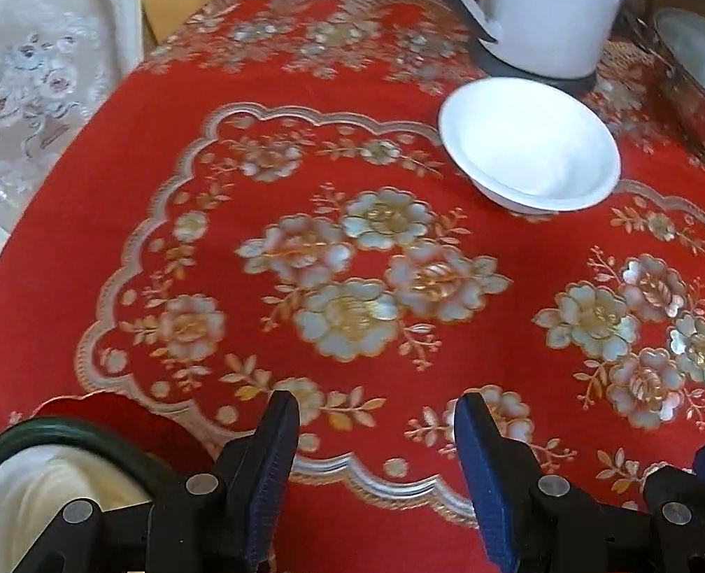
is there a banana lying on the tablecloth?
no, there's no banana on the tablecloth.
Say the depth of the spot at (450, 278). Answer in cm. Leave out the unit.
27.1
Which one is deeper in the image, pixel (168, 242) or the spot at (115, 411)?
pixel (168, 242)
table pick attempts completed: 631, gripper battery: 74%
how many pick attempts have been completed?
631 pick attempts
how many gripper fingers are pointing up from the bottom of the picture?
two fingers
Give me the range from the camera to the white bowl at (531, 152). Answer in cm. Leave out the unit.
30.4
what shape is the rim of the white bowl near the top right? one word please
round
